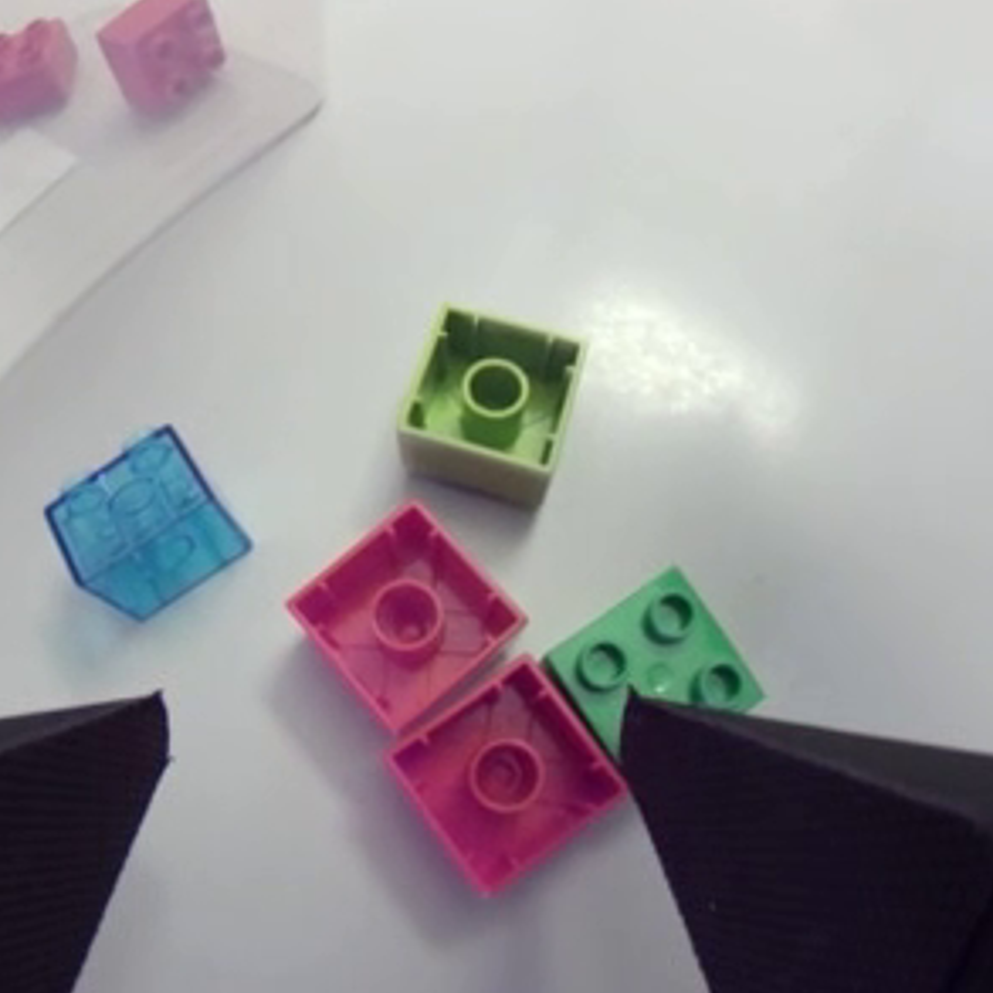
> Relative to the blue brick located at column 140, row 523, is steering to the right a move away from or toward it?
away from
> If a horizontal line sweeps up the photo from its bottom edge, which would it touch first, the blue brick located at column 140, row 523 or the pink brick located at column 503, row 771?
the pink brick
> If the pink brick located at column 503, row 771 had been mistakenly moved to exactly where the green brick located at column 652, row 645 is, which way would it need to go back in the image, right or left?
left
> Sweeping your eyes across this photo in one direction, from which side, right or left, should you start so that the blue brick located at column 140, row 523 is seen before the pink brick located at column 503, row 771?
left
